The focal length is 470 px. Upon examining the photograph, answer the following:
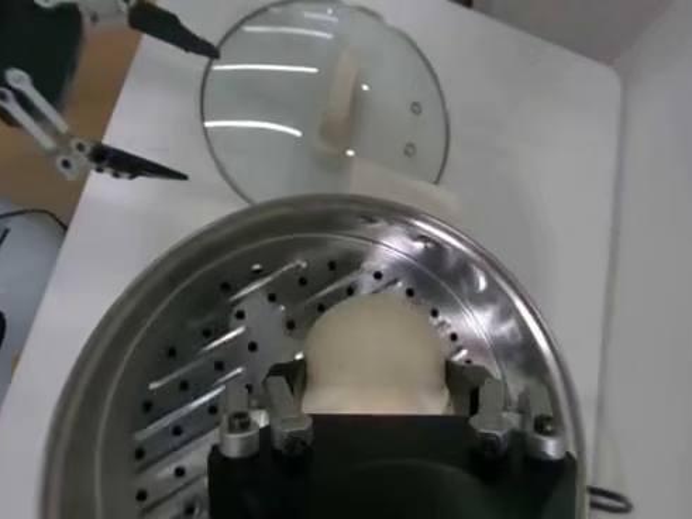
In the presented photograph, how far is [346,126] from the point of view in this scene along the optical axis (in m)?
0.482

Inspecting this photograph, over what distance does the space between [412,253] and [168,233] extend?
27.1 centimetres

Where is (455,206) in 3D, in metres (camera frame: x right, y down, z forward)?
(0.128, -0.061, 0.542)

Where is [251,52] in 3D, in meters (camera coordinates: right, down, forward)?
(-0.105, -0.230, 0.524)

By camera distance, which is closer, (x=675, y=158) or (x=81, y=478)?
(x=81, y=478)

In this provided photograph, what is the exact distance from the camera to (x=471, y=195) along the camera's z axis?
550 mm

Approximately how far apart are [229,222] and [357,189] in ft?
0.875

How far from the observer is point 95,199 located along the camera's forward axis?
1.507 ft

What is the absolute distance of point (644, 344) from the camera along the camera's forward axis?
50.3 centimetres

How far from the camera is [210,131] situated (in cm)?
49.7

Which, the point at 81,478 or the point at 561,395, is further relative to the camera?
the point at 561,395

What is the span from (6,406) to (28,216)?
2.145 feet

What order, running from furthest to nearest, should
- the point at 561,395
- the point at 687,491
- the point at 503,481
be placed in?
1. the point at 687,491
2. the point at 561,395
3. the point at 503,481

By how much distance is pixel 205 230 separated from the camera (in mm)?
256

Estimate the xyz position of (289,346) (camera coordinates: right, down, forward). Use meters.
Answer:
(-0.038, 0.059, 0.317)

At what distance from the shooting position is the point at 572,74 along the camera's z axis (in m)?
0.631

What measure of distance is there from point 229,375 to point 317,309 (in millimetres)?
73

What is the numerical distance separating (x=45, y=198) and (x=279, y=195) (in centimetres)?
92.0

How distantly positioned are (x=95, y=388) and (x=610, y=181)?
0.622 meters

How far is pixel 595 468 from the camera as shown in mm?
513

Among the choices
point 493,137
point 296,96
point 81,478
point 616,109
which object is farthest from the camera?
point 616,109

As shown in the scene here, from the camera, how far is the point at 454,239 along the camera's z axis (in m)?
0.287

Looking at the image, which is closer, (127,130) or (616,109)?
(127,130)
